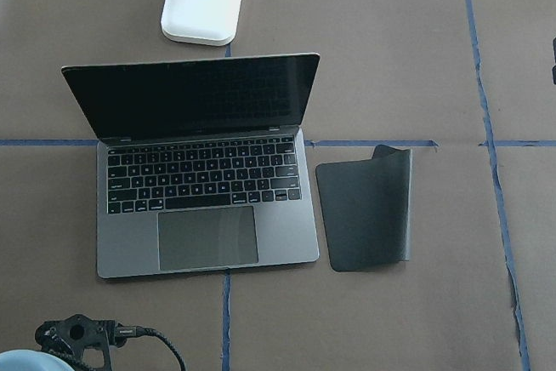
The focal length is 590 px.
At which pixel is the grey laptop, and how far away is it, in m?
(224, 145), 0.888 m
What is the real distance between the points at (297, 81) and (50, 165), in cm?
39.0
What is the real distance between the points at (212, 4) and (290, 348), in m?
0.557
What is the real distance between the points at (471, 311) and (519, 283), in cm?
8.0
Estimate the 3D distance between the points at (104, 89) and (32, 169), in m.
0.161
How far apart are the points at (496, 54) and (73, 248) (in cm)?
72.7
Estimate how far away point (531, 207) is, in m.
0.861
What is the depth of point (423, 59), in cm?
94.8
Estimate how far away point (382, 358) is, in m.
0.789
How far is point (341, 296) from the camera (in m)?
0.818
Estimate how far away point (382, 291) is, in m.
0.820
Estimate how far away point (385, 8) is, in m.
0.986
